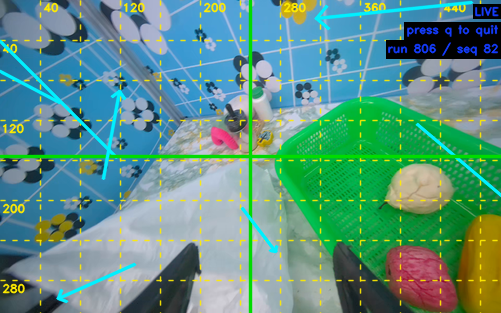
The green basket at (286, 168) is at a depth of 379 mm.
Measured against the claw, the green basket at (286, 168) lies right.
